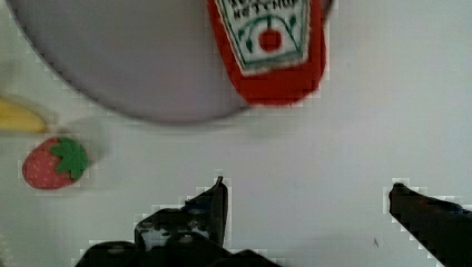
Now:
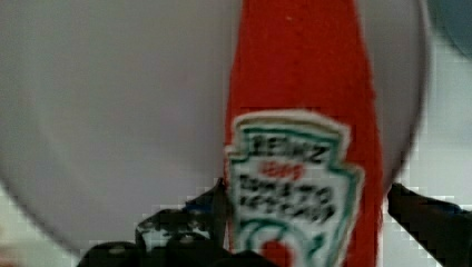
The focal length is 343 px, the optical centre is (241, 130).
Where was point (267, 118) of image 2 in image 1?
out of view
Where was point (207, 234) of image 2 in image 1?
on the gripper
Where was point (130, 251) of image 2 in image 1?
on the gripper
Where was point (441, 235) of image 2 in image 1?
on the gripper
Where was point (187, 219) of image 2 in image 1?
on the gripper
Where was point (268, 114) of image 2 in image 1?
out of view
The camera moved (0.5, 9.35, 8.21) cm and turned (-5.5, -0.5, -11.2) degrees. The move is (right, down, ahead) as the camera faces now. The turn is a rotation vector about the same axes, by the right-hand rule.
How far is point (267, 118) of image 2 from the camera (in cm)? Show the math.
Match in image 1: out of view, so can't triangulate
Depth ≈ 15.2 cm
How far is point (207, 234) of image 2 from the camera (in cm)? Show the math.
Match in image 1: it moves with the camera, so can't triangulate
Depth ≈ 10.7 cm
